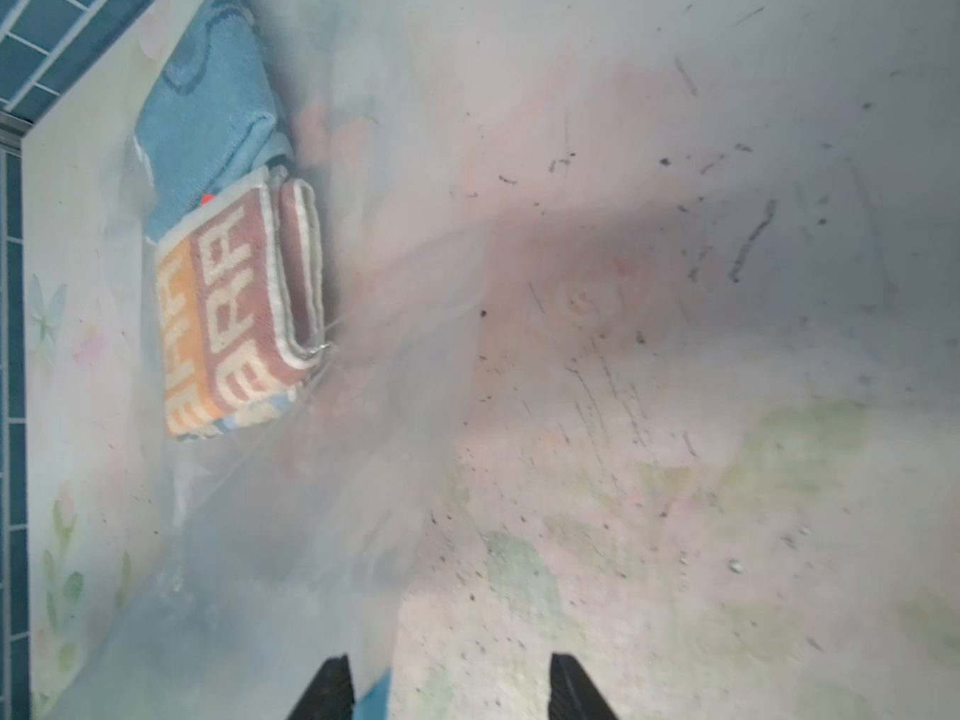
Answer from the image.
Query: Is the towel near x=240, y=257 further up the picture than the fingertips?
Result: Yes.
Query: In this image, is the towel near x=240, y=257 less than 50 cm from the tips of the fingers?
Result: Yes.
